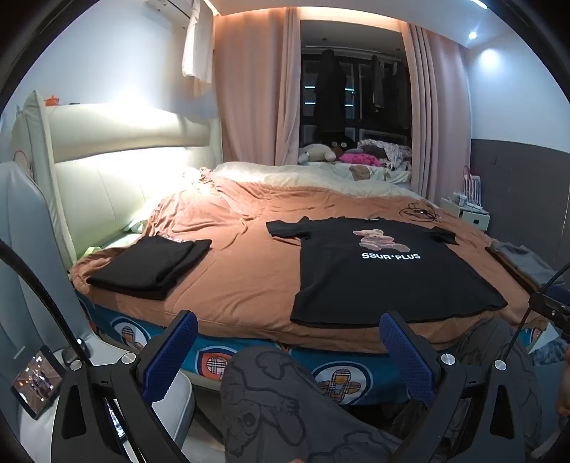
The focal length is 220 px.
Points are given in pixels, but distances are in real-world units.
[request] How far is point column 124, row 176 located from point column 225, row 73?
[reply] 144.4 centimetres.
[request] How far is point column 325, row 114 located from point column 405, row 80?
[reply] 100.0 centimetres.
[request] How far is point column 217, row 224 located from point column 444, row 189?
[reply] 195.7 centimetres.
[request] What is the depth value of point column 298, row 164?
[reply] 181.3 centimetres.
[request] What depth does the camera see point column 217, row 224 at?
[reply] 87.8 centimetres.
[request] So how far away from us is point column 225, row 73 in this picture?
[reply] 146.3 centimetres.
